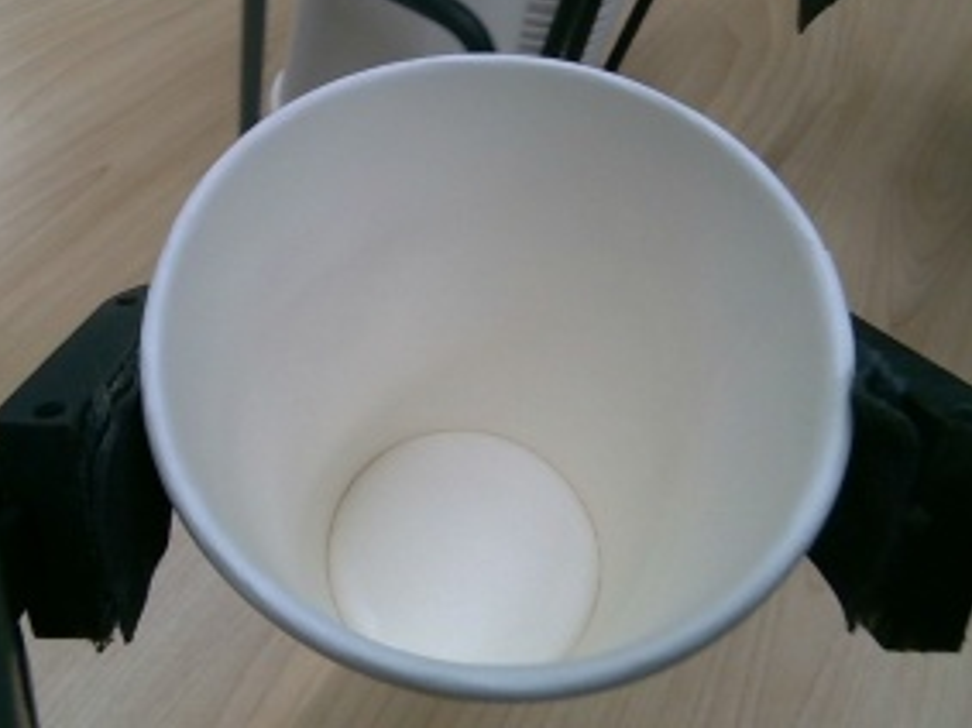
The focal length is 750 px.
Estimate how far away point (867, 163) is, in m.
0.36
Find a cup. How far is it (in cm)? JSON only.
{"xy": [499, 369], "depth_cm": 13.7}
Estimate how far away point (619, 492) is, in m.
0.12
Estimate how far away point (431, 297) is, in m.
0.12
